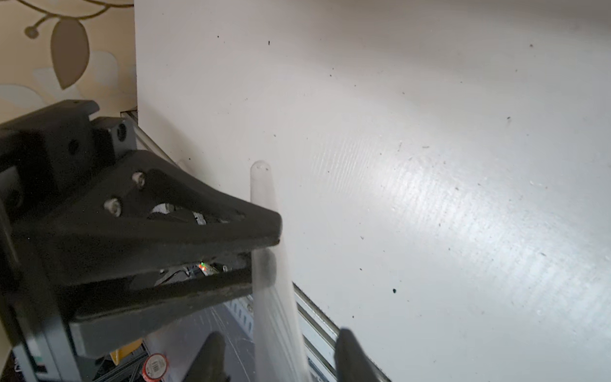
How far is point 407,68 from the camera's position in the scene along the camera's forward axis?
21.6cm

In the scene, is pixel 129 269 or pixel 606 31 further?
pixel 606 31

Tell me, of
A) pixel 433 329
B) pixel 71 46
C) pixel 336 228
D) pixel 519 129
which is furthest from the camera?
pixel 71 46

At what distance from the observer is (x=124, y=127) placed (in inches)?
6.30

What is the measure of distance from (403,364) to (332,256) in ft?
0.308

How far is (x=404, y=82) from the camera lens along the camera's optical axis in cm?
22.0

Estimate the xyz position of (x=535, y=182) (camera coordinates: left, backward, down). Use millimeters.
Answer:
(-122, -191, -5)

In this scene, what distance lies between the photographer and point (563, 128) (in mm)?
177

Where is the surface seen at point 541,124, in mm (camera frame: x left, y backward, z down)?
(-120, -181, -33)

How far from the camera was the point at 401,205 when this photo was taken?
0.807 feet

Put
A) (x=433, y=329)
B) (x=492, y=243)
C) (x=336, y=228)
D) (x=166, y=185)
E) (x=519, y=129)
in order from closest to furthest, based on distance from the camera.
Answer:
(x=166, y=185), (x=519, y=129), (x=492, y=243), (x=433, y=329), (x=336, y=228)

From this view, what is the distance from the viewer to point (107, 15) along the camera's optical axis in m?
0.504

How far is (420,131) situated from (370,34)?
71 millimetres

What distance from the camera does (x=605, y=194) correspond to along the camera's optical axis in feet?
0.572

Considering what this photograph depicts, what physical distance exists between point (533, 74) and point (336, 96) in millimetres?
122

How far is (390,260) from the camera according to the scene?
265 mm

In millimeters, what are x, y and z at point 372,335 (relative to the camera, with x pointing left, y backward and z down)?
(-55, -296, 113)

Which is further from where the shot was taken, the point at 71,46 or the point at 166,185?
the point at 71,46

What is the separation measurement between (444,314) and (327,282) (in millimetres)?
103

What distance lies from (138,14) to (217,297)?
1.530ft

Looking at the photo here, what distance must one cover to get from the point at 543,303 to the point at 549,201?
0.056 meters

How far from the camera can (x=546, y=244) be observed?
0.196 metres

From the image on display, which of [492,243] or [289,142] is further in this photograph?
[289,142]
